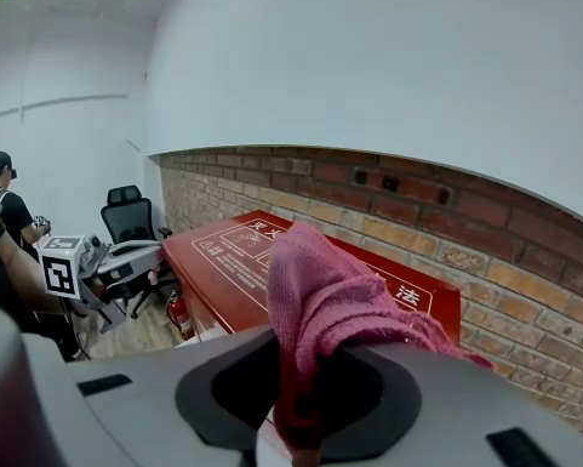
From this vantage point, how far off is the pink cloth at [325, 302]? In m, please. Answer: 0.092
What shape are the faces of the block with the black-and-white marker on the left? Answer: Roughly square
is point [367, 318] more distant from the lens than the point at [246, 262]
True or false? Answer: False
Which is farther out, point [146, 175] or point [423, 146]? Answer: point [146, 175]
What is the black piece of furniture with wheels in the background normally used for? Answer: It is an office chair, normally used for sitting at a desk.
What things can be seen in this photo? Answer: There is a cloth held in a gripper, a red box with white markings, a brick-patterned wall, an office chair, a fire extinguisher, a person and another device with a black-and-white marker.
Point [264, 297] is how far from the camera? In m, please. Answer: 0.159
